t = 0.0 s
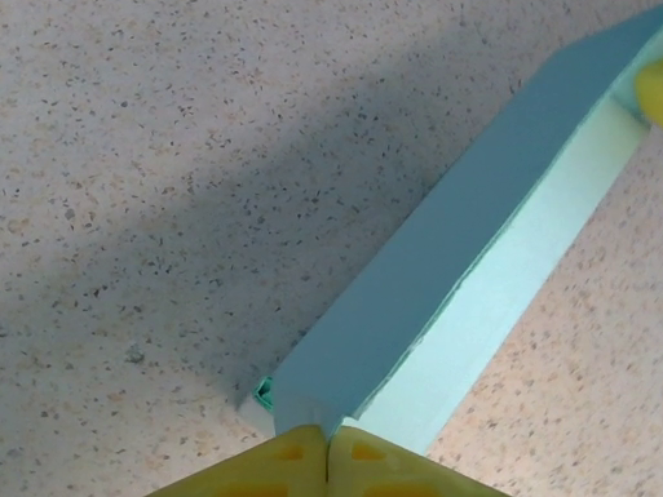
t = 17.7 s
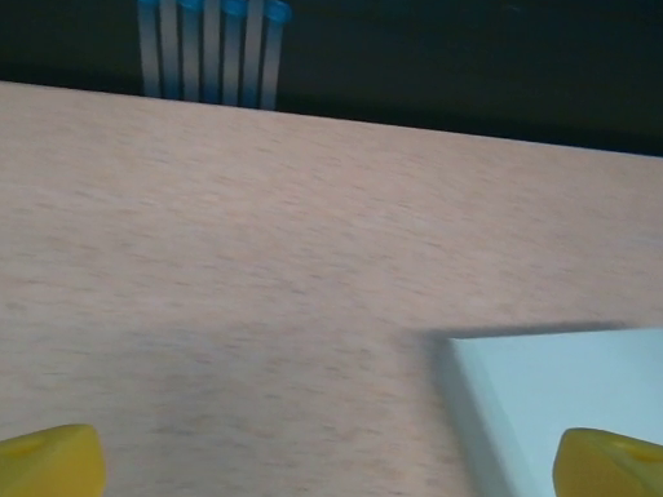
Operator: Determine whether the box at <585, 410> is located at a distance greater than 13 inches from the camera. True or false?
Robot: false
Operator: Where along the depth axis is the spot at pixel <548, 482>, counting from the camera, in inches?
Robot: About 9.1 inches from the camera.
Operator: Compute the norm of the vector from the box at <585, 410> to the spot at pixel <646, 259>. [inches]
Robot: ~9.0 inches
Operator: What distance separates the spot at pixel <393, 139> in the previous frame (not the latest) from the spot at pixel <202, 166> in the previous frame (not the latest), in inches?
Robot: My estimate is 4.0 inches.
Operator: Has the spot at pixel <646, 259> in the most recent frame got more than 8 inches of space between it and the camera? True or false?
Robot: true
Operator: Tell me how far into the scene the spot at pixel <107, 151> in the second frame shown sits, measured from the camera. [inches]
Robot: 15.9 inches.
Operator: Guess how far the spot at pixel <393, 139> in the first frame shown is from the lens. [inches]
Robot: 10.8 inches.
